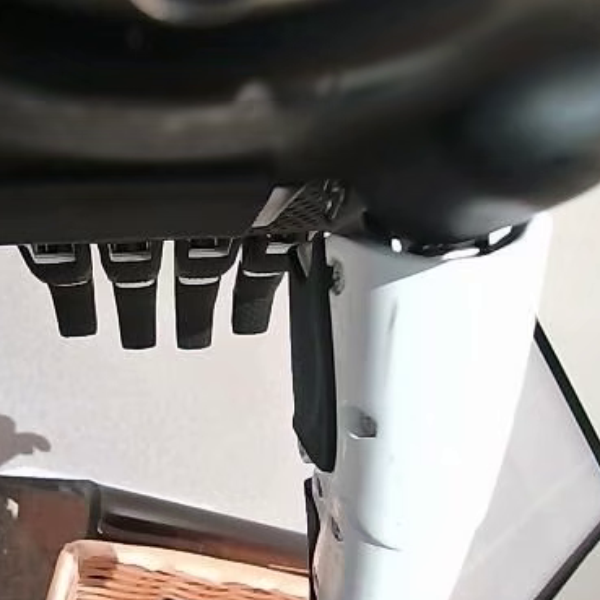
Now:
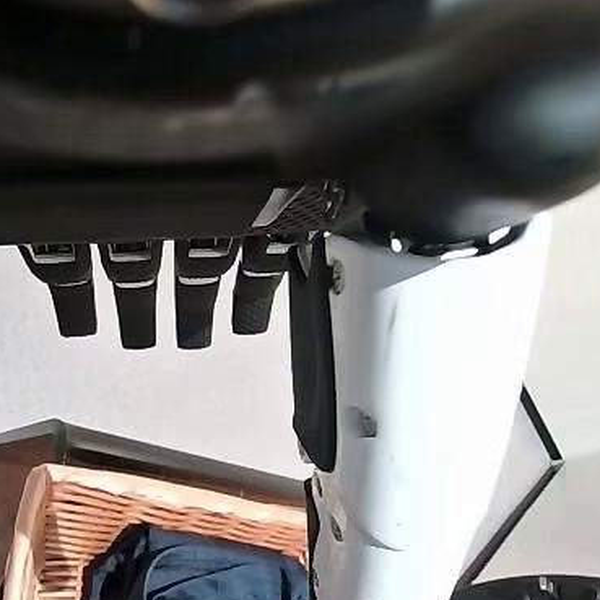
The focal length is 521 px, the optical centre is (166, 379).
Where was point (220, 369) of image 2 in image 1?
[261, 398]
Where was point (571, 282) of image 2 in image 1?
out of view
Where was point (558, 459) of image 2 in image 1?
out of view
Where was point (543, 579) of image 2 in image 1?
out of view
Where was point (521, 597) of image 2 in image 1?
out of view
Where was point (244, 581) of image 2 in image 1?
out of view
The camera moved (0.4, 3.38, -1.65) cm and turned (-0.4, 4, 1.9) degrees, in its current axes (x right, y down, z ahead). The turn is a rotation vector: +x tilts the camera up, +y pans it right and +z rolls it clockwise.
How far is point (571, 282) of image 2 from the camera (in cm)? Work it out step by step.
Match in image 1: out of view, so can't triangulate
Depth by eye ≈ 118.4 cm
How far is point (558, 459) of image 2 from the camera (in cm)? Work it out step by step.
Match in image 1: out of view, so can't triangulate
Depth by eye ≈ 129.9 cm
